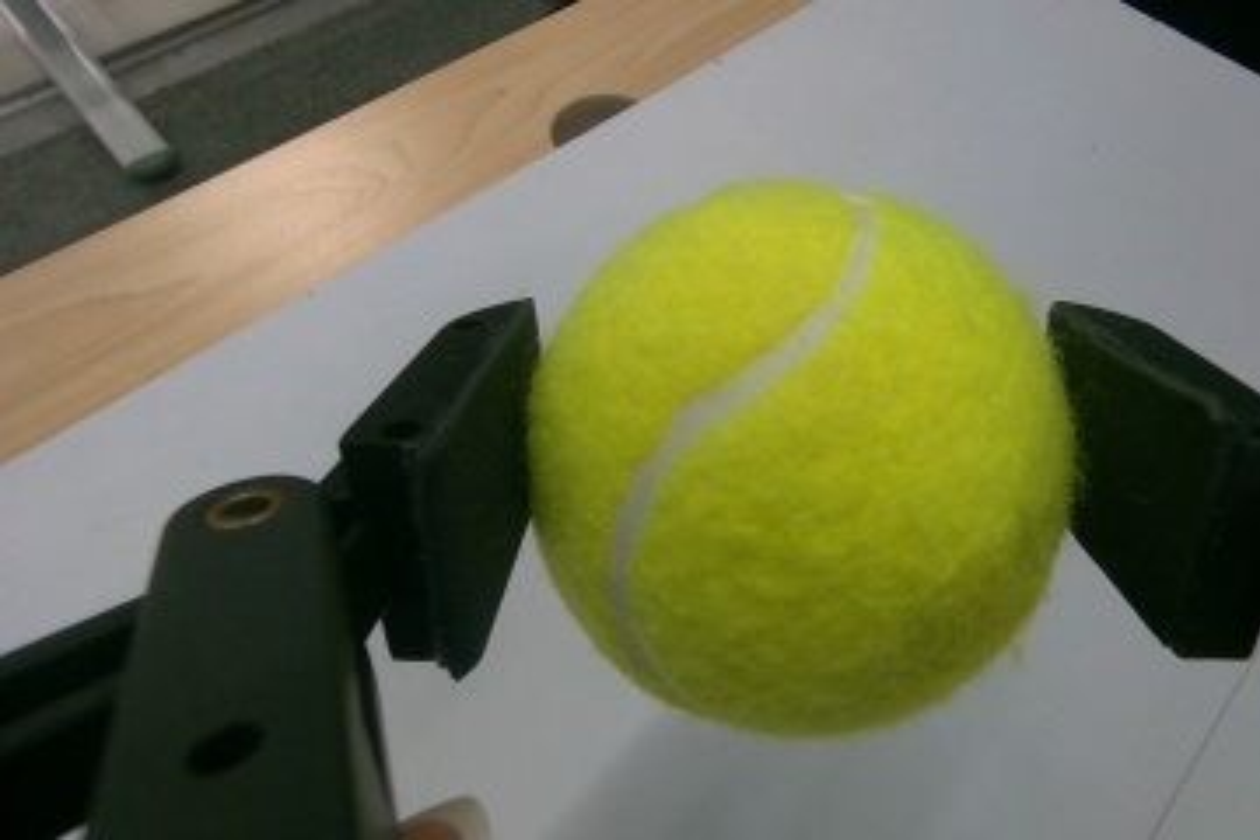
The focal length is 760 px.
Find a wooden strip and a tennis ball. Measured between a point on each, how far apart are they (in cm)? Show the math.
Wooden strip: pixel (117, 306), depth ≈ 28.0 cm
Tennis ball: pixel (799, 425), depth ≈ 7.6 cm
Offset in the image plane ≈ 24.2 cm
Depth offset = 28.0 − 7.6 = 20.4 cm
Straight-line distance = √(offset in the image plane² + depth offset²) = √(24.2² + 20.4²) = 31.7 cm
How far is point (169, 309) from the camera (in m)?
0.281
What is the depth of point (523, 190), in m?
0.295
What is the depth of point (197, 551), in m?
0.067
